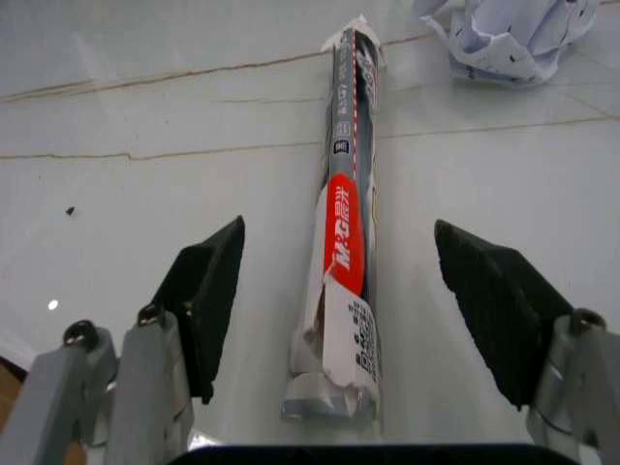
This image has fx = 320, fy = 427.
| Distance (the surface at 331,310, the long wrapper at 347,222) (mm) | 29 |
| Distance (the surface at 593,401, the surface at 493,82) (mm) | 191 |
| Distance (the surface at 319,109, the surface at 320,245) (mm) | 129 |
